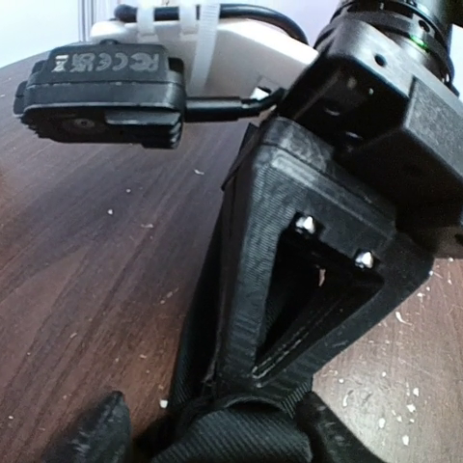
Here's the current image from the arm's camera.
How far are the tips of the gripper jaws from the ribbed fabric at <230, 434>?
About 2.6 cm from the ribbed fabric at <230, 434>.
